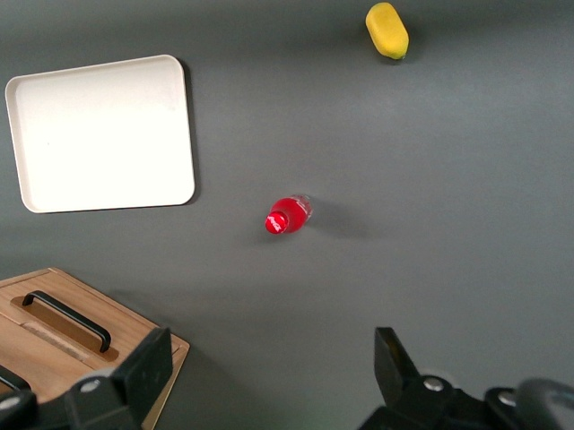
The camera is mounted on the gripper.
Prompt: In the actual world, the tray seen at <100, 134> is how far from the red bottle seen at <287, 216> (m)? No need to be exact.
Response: 0.45 metres

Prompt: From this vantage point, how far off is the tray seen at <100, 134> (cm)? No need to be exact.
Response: 66 centimetres

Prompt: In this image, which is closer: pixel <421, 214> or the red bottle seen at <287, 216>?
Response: the red bottle seen at <287, 216>

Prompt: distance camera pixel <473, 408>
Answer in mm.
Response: 93 millimetres

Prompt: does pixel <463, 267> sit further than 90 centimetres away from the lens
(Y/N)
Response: N

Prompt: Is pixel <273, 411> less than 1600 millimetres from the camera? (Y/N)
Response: Y

